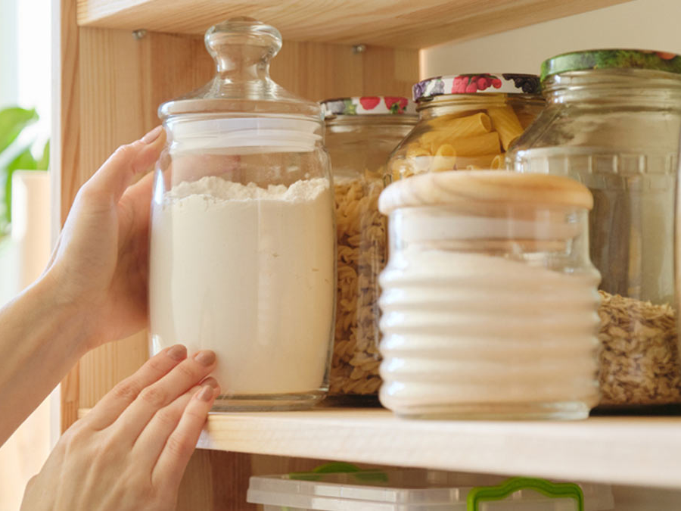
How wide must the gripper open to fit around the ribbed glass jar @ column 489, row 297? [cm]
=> roughly 10.5 cm
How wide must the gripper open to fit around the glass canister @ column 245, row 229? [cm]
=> roughly 10.6 cm
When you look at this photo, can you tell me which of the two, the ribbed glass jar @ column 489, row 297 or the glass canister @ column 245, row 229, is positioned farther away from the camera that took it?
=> the glass canister
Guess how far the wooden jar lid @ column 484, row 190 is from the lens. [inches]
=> roughly 28.7 in
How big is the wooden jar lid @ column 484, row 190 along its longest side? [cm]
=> roughly 10.2 cm
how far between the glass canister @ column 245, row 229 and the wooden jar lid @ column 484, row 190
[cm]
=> roughly 18.0 cm
